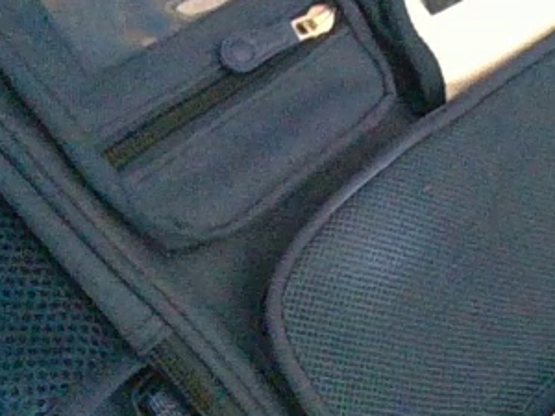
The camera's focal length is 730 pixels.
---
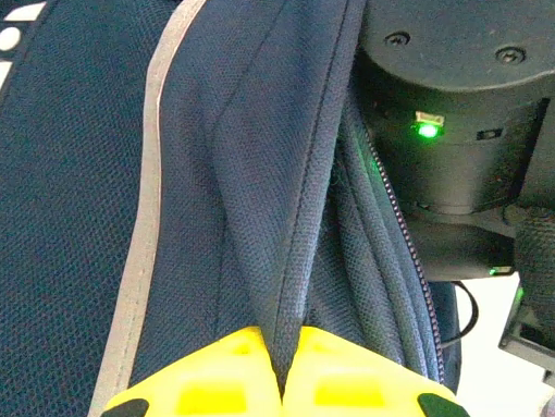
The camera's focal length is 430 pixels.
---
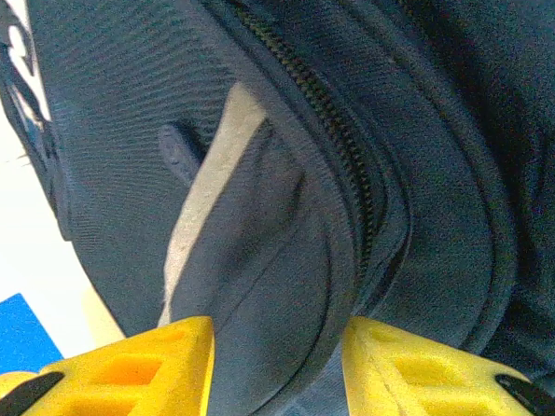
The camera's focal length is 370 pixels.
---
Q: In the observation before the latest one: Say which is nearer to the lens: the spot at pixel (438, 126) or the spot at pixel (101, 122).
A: When the spot at pixel (438, 126) and the spot at pixel (101, 122) are compared by distance to the camera, the closer is the spot at pixel (438, 126).
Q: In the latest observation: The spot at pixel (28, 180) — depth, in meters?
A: The distance from the camera to the spot at pixel (28, 180) is 0.722 m.
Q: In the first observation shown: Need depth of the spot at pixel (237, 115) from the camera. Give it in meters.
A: Judging by eye, the spot at pixel (237, 115) is 0.236 m from the camera.
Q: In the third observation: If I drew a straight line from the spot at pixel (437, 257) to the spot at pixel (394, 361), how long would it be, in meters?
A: In the real scene, the spot at pixel (437, 257) and the spot at pixel (394, 361) are separated by 0.042 m, point to point.
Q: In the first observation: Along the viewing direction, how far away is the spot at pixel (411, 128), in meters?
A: The camera depth at the spot at pixel (411, 128) is 0.260 m.
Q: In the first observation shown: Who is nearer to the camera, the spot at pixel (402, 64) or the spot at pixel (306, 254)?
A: Of the two, the spot at pixel (402, 64) and the spot at pixel (306, 254), the one nearest the camera is the spot at pixel (306, 254).
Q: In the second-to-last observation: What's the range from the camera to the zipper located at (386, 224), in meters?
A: Along the camera's viewing axis, the zipper located at (386, 224) is 0.104 m out.
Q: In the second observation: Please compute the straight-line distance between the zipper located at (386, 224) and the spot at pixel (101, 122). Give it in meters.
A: The zipper located at (386, 224) and the spot at pixel (101, 122) are 0.119 m apart.
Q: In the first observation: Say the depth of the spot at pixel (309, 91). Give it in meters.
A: Along the camera's viewing axis, the spot at pixel (309, 91) is 0.250 m out.
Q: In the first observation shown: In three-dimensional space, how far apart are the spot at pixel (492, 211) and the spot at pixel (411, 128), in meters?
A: Between the spot at pixel (492, 211) and the spot at pixel (411, 128), the distance is 0.043 m.
